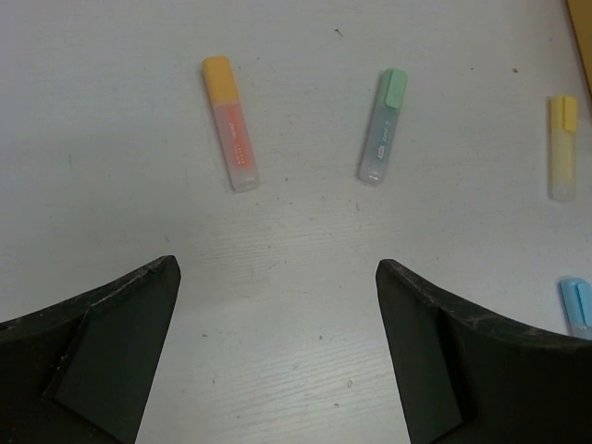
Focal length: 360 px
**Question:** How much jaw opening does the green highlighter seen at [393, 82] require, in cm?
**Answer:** 2.2 cm

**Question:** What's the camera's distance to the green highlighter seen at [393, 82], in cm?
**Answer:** 34.0 cm

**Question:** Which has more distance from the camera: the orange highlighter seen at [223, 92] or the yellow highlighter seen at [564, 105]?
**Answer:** the yellow highlighter

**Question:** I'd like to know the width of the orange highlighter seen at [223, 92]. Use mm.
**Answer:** 23 mm

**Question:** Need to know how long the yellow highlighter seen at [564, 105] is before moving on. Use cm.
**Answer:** 11.4 cm

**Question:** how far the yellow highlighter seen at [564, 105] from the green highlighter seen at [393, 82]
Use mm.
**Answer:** 199 mm

